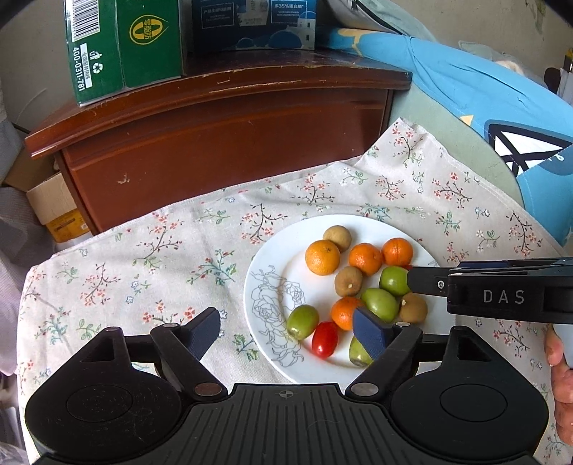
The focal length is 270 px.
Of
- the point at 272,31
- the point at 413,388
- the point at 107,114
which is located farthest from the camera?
the point at 272,31

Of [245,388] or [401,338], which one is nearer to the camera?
[245,388]

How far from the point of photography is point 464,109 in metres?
0.249

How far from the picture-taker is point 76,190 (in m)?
0.237

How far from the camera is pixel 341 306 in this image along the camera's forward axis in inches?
8.20

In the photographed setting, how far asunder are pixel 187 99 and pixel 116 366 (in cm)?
24.3

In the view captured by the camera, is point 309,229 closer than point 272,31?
Yes

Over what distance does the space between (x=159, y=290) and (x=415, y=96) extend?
16.56 inches

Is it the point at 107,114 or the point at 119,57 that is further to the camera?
the point at 107,114

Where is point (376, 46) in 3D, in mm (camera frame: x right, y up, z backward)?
(148, 332, -332)

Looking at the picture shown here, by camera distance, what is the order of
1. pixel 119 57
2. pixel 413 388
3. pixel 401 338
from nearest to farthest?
1. pixel 413 388
2. pixel 401 338
3. pixel 119 57

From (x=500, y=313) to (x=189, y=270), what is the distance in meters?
0.265

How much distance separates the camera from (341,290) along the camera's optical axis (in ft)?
0.772

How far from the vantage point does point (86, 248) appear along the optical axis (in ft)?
0.883

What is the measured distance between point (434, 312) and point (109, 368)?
258mm

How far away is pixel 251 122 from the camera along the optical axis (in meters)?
0.285

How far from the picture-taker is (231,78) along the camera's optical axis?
0.731 ft

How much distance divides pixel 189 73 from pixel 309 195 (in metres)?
0.215

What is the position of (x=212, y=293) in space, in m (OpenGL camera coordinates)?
(-0.071, -0.044, -0.244)

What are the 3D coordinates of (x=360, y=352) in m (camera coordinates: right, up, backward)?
(0.055, -0.080, -0.186)

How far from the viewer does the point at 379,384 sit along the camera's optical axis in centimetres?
6.2

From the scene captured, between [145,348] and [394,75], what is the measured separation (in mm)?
399

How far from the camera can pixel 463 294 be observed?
0.126m
